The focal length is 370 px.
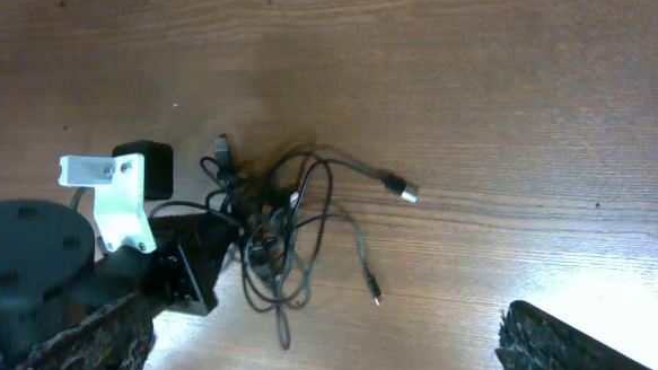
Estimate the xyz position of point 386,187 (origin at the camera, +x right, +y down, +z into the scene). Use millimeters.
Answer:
(50, 2, 320)

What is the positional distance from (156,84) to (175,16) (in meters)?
0.067

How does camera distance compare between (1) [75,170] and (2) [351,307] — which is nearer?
(1) [75,170]

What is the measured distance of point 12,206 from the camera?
17.2 centimetres

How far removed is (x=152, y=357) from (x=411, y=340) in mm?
317

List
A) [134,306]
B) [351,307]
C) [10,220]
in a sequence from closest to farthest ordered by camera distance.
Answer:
1. [134,306]
2. [10,220]
3. [351,307]

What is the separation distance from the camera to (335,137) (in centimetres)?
32.2

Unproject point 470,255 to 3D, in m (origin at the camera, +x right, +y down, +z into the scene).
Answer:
(0.121, 0.061, 0.314)

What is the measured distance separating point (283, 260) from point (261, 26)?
0.711 feet

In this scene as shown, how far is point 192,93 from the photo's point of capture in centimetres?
35.0

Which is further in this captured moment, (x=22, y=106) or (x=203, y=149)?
(x=22, y=106)

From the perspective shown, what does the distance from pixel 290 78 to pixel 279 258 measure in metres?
0.173

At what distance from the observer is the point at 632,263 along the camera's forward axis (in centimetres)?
28.1

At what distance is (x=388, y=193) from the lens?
320 millimetres

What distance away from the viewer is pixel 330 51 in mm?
306

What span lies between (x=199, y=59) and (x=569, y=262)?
0.366m

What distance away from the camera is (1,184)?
45.0cm

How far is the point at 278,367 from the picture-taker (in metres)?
0.399

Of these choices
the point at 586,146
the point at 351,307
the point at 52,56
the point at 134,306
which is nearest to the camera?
the point at 134,306

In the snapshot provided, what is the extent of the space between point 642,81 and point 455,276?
20.0 centimetres

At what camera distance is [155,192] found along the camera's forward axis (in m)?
0.262

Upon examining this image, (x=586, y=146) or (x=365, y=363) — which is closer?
(x=586, y=146)

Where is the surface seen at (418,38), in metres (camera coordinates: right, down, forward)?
(0.070, -0.115, 0.285)
